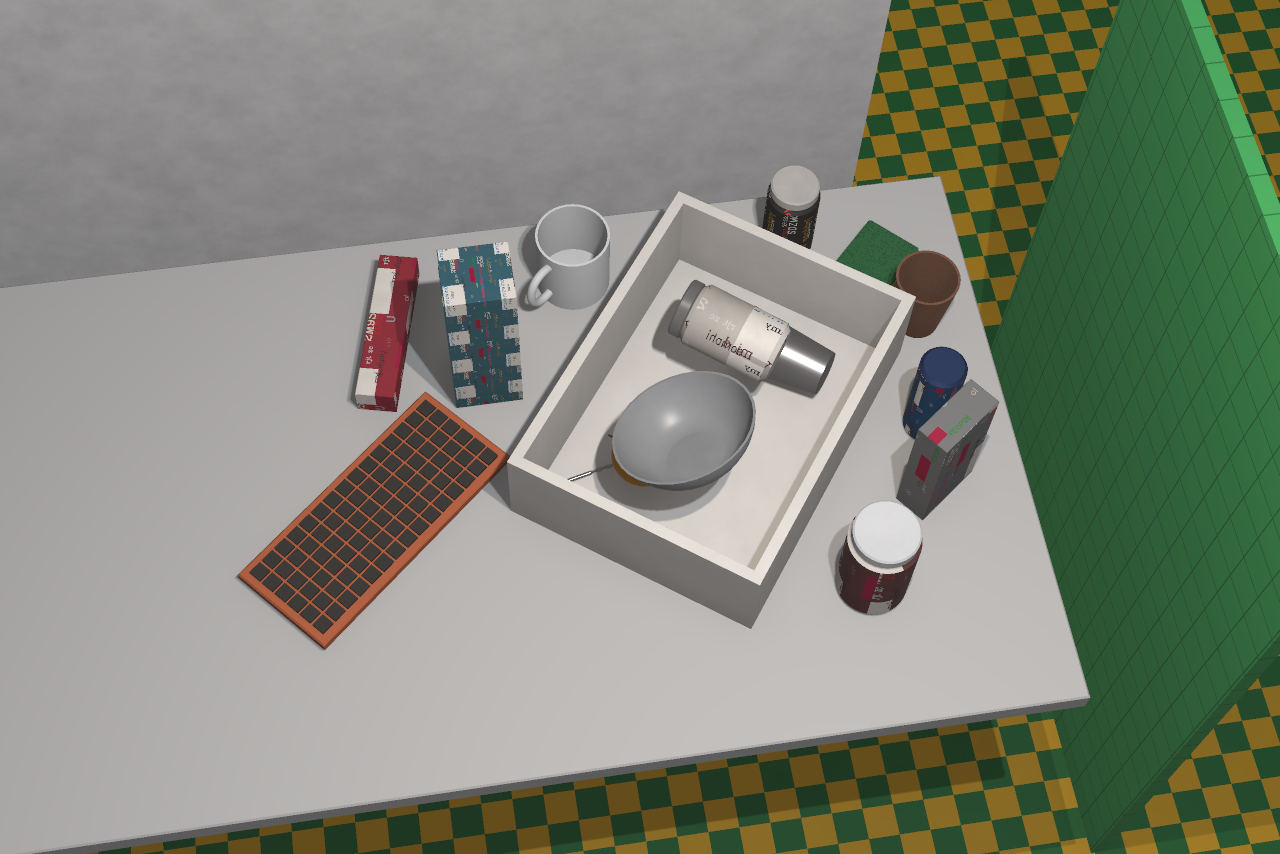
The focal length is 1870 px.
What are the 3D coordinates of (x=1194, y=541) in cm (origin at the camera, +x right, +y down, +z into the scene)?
(61.8, 12.8, 208.5)

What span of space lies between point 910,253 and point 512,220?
772 mm

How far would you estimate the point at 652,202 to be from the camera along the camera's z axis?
2821 mm

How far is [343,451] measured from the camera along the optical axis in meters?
2.126

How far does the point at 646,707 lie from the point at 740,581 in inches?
6.88

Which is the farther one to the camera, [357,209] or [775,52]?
[357,209]

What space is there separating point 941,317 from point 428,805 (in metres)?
1.019

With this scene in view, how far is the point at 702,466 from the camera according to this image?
2.015m

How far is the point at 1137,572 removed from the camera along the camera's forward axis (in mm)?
2278

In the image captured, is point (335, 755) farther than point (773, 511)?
No

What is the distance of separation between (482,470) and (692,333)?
0.925ft

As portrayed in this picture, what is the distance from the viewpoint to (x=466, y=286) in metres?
1.972

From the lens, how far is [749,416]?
200.1 cm

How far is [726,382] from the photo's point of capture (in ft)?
6.659

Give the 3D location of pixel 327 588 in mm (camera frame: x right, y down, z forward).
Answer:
(-339, 175, 2028)

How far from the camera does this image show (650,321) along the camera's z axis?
2.214 metres
